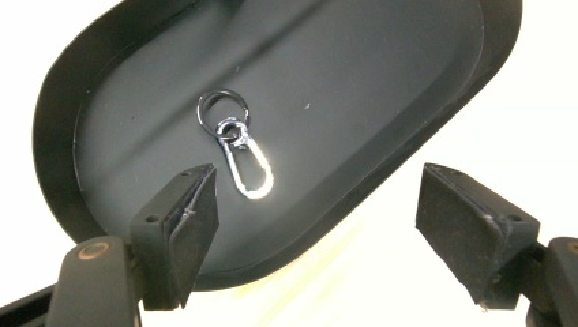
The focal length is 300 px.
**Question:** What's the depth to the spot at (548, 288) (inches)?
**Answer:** About 2.4 inches from the camera.

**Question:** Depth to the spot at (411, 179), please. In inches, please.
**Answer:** It's roughly 7.4 inches from the lens.

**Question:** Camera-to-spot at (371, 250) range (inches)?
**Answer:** 7.0 inches.

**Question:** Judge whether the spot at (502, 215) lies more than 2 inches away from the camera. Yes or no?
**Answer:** Yes

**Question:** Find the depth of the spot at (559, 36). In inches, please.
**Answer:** Looks like 8.7 inches.

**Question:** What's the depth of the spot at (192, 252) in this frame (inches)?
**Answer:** It's 3.2 inches away.

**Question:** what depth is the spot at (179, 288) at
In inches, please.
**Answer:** It's about 2.8 inches away.

